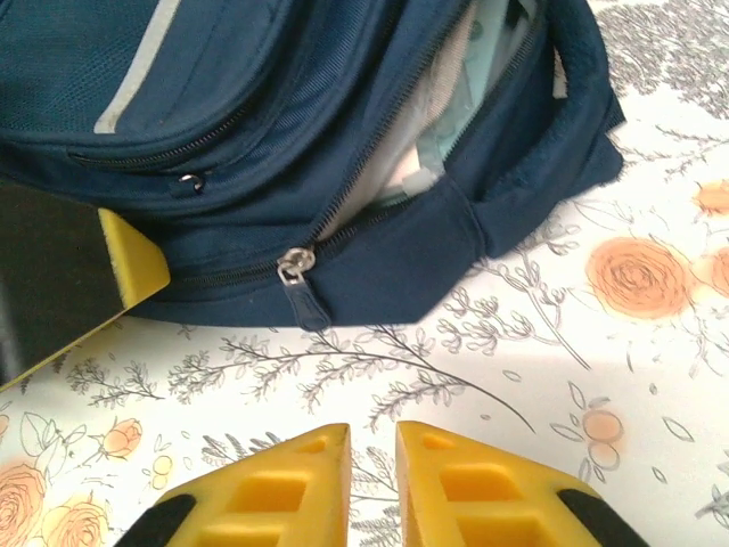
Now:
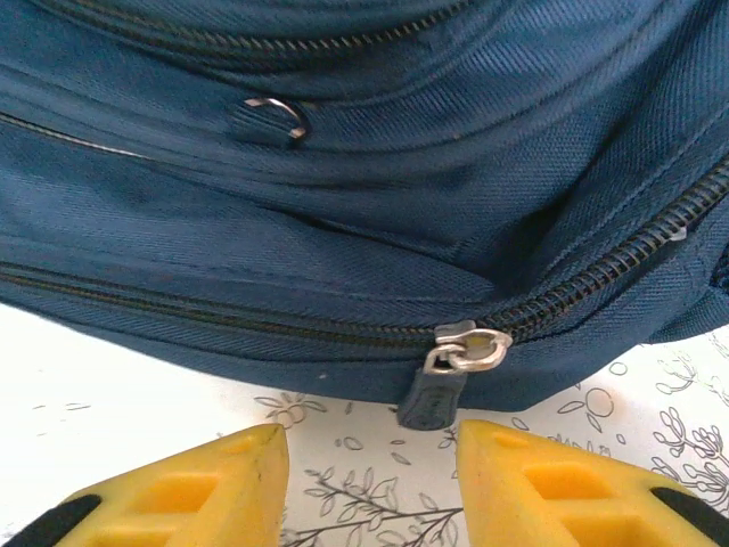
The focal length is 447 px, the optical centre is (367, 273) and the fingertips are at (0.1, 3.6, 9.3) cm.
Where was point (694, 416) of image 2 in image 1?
[478, 291]
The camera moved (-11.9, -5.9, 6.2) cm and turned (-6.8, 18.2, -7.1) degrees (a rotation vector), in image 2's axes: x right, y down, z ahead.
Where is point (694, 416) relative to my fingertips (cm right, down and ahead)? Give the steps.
In image 1: (478, 291)
Lens distortion: small
Corrected for the turn = (478, 291) rotated by (6.8, -18.2, 7.1) degrees = (334, 242)
Disparity in x = 334 - 694 = -360 px
Pixels from centre = 334 - 367 = -33 px
Depth = (focal length * move right - pixels from centre * move ahead) / disparity = (447 * (-11.9) - (-33) * 6.2) / (-360) = (-5319.3 - (-204.6)) / (-360) = -5114.7 / (-360) = 14.2 cm
Right of the camera = (x - centre x) * depth / focal length = (694 - 367) * 14.2 / 447 = 10.4 cm
Down from the camera = (y - centre y) * depth / focal length = (416 - 273) * 14.2 / 447 = 4.5 cm
Offset = (right, down, depth) - fingertips = (10.4, 4.5, 14.2) - (0.1, 3.6, 9.3) = (10.3, 0.9, 4.9) cm
Between the fingers? no
